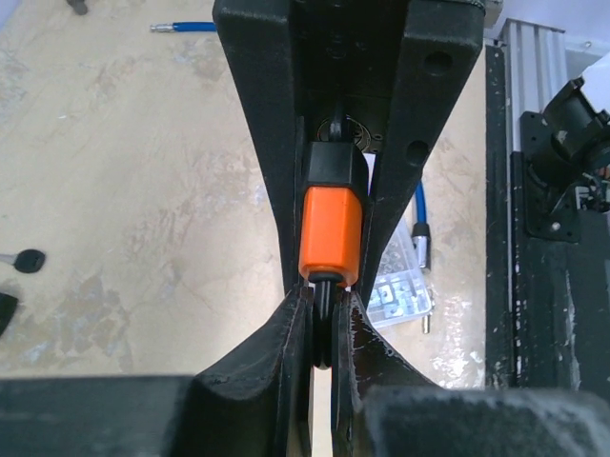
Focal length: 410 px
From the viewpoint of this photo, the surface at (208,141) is 54.9cm away.
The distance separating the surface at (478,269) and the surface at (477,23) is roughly 42.2cm.
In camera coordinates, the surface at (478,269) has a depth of 47.7cm.
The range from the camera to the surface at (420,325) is 44.9cm.
